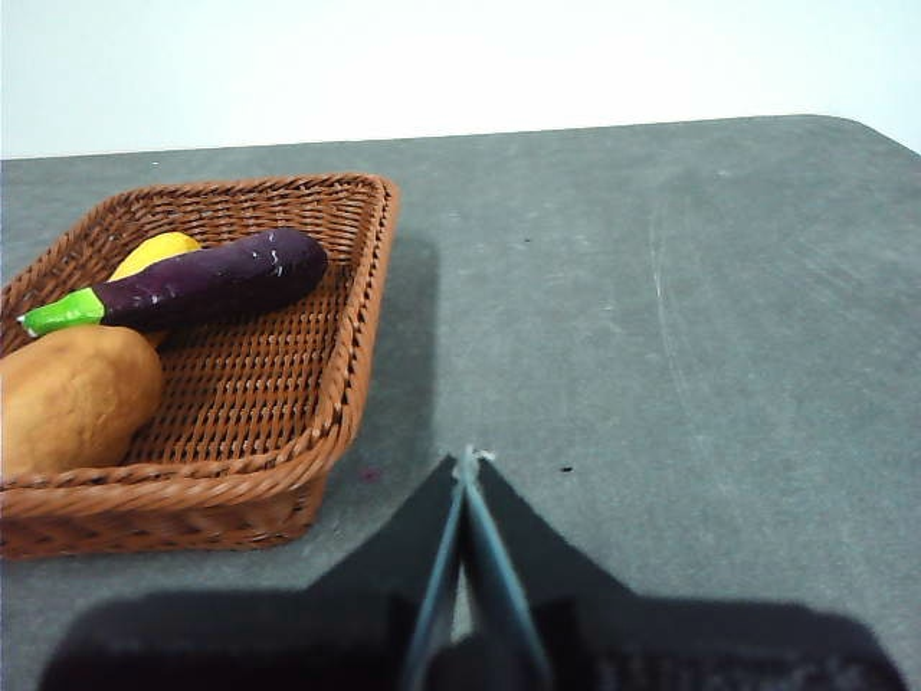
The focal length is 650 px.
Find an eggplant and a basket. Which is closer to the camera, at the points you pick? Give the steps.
Eggplant: pixel (253, 274), depth ≈ 35.9 cm
Basket: pixel (225, 471), depth ≈ 21.5 cm
Compare the depths: 21.5 < 35.9
Closer: basket
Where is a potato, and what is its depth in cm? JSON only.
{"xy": [81, 387], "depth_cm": 26.1}
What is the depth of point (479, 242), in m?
0.500
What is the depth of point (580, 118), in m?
0.723
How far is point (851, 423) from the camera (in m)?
0.312
